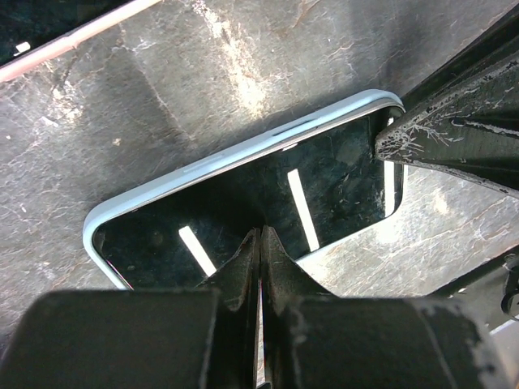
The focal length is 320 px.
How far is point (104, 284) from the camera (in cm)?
15.1
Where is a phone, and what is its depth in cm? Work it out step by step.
Position in the image: (306, 178)
Edge pixels: (103, 271), (373, 157)
Apparent size = sqrt((373 - 103)^2 + (271 - 157)^2) = 293 px
Real size: about 13.1 cm
Depth = focal length * real size / apparent size = 320 * 13.1 / 293 = 14.3 cm
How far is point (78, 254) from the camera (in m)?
0.139
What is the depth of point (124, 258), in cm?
13.4
